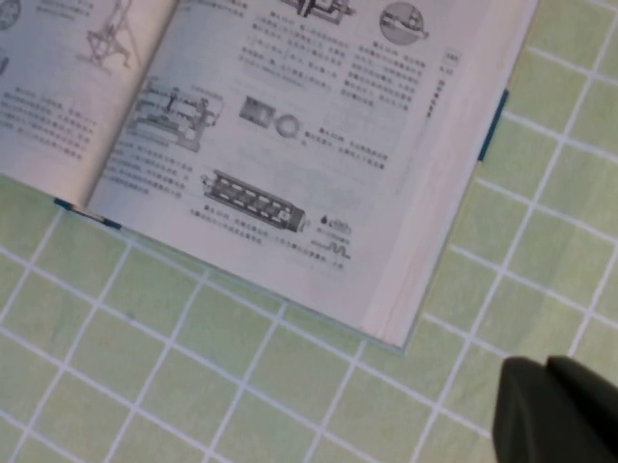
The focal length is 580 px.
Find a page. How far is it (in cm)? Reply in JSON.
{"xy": [266, 156], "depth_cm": 33.2}
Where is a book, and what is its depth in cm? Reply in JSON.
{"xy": [294, 142], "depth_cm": 33.0}
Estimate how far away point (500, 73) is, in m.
0.339
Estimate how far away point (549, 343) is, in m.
0.317
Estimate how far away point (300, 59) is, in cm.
33.5
